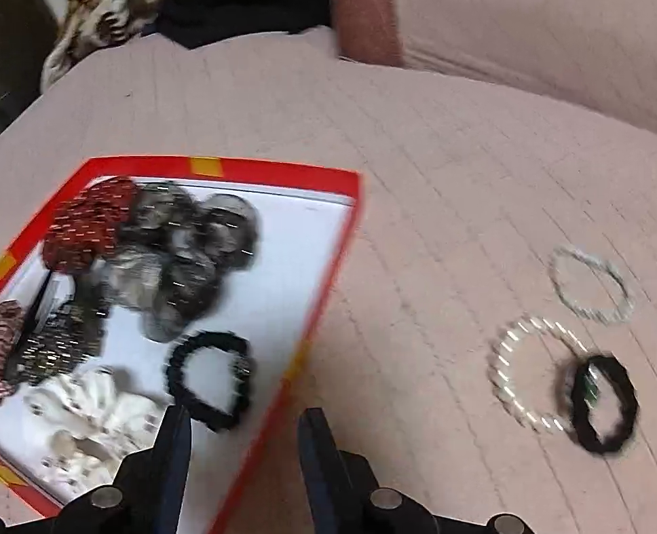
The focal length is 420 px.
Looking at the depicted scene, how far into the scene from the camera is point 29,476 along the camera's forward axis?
0.569ft

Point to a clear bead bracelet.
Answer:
(530,371)

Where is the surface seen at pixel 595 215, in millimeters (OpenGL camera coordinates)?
(206, 44, -271)

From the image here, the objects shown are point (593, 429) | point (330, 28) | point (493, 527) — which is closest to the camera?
point (493, 527)

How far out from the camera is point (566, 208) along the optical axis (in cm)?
27.8

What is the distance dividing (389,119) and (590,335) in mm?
249

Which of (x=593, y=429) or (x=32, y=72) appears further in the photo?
(x=32, y=72)

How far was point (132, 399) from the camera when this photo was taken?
17.9 cm

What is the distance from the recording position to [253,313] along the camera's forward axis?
0.24 meters

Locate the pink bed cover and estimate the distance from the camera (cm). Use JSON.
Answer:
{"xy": [452, 147], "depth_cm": 33.2}

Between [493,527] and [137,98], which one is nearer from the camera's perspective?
[493,527]

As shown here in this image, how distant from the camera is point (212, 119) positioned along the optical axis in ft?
1.33

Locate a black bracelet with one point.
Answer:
(604,404)

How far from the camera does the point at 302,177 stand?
0.29m

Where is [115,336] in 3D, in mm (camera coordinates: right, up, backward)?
(-131, -42, -233)

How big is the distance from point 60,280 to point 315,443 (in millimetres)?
269

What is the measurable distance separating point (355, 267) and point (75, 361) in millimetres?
181

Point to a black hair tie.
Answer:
[209,378]

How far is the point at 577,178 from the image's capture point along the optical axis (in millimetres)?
299

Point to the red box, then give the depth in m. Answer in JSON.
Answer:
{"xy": [320, 276], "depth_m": 0.251}

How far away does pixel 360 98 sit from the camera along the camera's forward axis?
40.0 centimetres

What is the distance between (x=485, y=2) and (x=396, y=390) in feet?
1.39

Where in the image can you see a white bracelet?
(590, 284)
